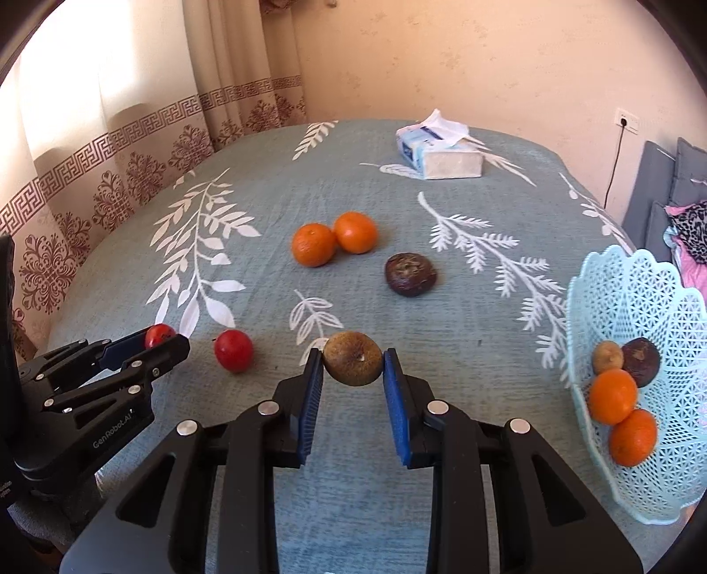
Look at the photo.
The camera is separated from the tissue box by 0.308m.
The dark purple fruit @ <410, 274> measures 0.041m across.
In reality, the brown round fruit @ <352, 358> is 0.026m wide.
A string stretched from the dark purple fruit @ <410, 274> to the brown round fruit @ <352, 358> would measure 0.102m.
